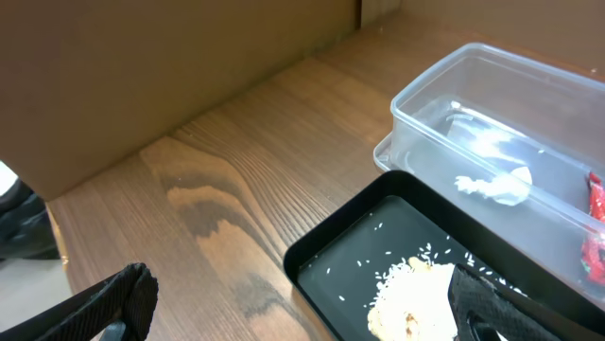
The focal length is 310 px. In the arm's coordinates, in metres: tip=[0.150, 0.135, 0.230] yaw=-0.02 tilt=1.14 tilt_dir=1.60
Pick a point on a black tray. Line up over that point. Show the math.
Black tray: at (421, 219)
Where the gripper would land: below the picture
Error right in the picture: about 0.118 m
Error up in the picture: about 0.155 m
Picture right, in the arm's axes = (cos(yaw), sin(yaw)) = (cos(-0.02), sin(-0.02)) = (1.000, -0.020)
Picture up, in the arm's axes = (-sin(yaw), cos(yaw)) = (0.020, 1.000)
Move = error right * picture right + error up * picture up = 0.118 * (1.000, -0.020) + 0.155 * (0.020, 1.000) = (0.121, 0.153) m
New position = tip + move = (0.150, 0.135) + (0.121, 0.153) = (0.271, 0.288) m
Length of the move = sqrt(0.121^2 + 0.153^2) = 0.195 m
Already lined up (within 0.02 m)? 0.195 >= 0.02, so no
